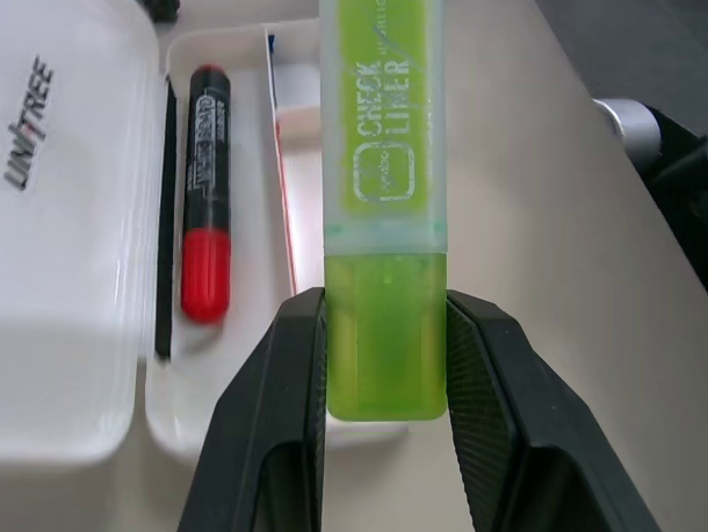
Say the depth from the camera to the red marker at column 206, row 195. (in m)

0.168

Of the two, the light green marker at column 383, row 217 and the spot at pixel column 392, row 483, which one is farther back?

spot at pixel column 392, row 483

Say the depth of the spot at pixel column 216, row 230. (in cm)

16.5

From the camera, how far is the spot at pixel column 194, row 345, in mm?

154

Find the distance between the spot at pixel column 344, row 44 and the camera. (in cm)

9.2

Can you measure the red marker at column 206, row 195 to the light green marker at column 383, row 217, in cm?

9.9

